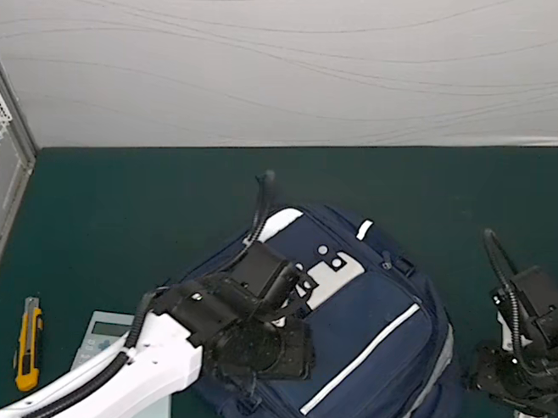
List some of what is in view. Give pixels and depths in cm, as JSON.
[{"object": "green mat", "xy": [65, 197], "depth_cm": 120.2}]
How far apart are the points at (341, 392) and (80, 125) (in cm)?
75.1
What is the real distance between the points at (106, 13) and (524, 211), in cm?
81.9
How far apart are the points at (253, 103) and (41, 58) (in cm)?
38.2
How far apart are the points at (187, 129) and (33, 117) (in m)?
0.29
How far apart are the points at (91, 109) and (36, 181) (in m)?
0.18
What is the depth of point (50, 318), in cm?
99.0
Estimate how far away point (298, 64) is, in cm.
112.6
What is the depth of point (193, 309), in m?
0.58
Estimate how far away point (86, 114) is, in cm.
120.1
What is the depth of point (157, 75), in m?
1.12
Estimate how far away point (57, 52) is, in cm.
109.6
